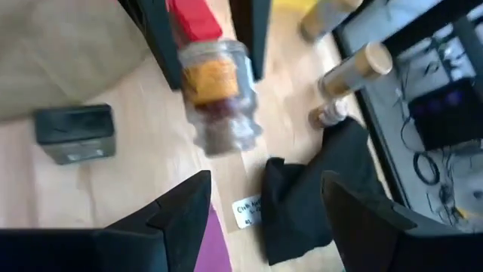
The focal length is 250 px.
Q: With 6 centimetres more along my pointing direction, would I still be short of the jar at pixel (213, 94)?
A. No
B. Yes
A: A
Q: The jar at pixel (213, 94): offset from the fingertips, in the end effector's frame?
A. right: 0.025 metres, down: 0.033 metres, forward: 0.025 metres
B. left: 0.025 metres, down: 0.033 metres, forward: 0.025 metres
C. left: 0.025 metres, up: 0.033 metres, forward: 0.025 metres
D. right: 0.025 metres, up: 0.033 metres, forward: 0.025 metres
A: C
